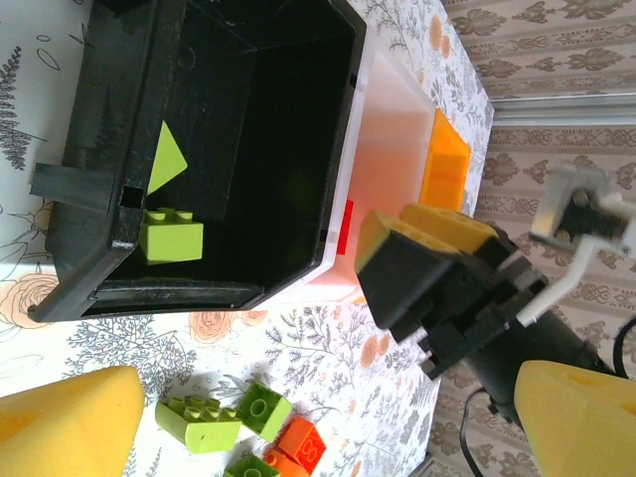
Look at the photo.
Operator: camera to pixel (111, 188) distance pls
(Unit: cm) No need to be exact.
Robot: 13 cm
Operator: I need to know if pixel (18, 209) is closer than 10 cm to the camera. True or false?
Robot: false
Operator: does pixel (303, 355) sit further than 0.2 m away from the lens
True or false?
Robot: true
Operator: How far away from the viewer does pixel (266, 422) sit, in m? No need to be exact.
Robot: 0.28 m
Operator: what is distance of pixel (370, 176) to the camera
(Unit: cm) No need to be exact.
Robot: 34 cm
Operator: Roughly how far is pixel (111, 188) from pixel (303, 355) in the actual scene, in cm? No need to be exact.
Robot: 27 cm
